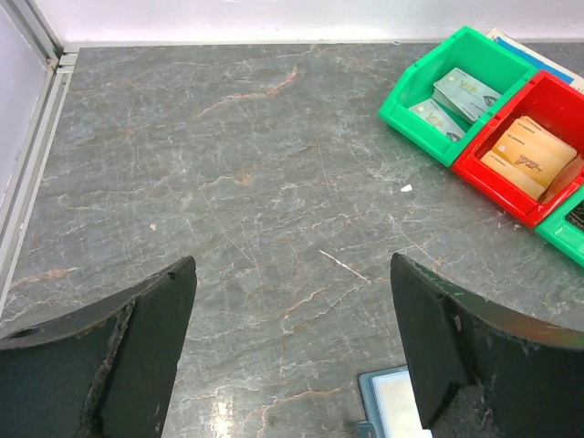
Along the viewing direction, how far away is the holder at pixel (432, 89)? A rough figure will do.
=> 54 cm.
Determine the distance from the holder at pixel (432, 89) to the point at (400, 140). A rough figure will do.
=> 11 cm.
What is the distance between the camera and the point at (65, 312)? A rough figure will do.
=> 38 cm.
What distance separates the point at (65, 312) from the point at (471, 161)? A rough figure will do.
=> 50 cm.
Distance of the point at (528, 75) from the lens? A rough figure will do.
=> 47 cm.
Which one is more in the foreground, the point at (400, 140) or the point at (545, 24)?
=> The point at (400, 140).
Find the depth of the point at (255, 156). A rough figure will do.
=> 48 cm.
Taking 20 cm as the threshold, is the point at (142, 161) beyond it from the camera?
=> Yes.
